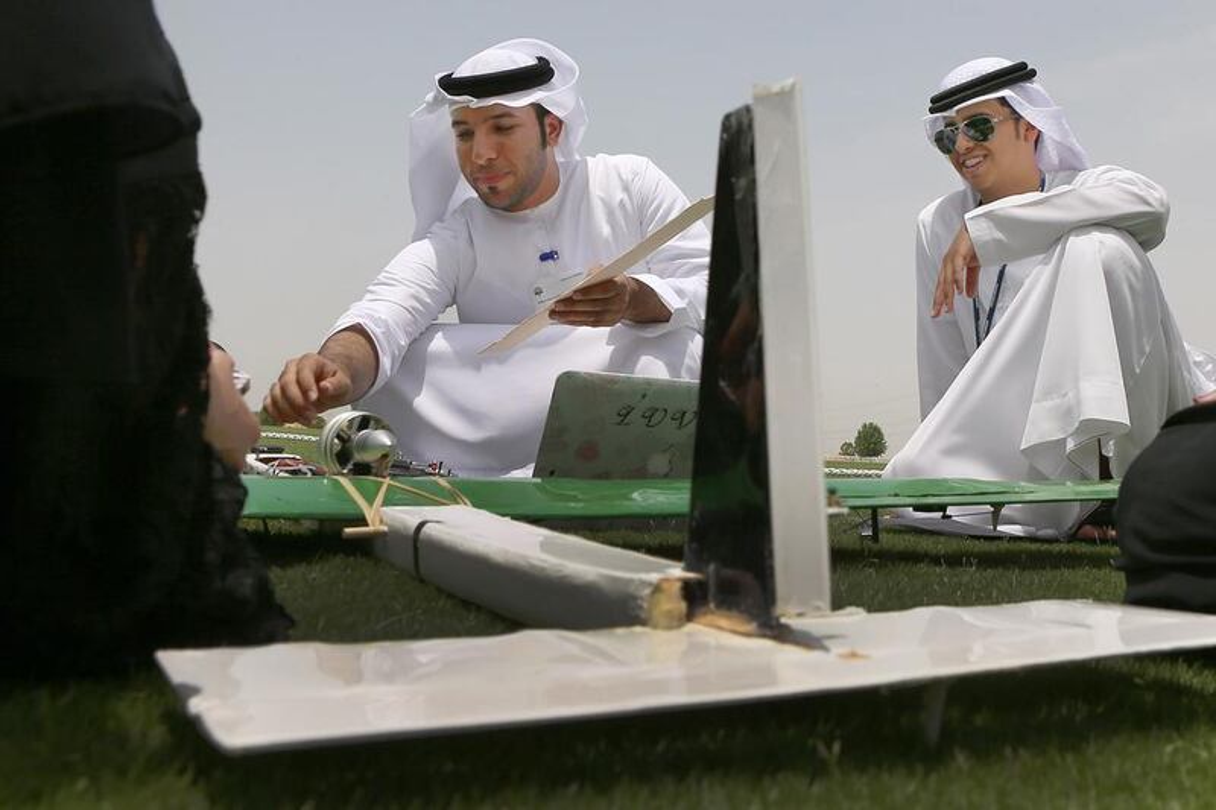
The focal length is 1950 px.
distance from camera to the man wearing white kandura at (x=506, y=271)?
~317 cm
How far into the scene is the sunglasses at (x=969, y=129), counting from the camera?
~325 cm
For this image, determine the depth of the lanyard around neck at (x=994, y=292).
~319 cm
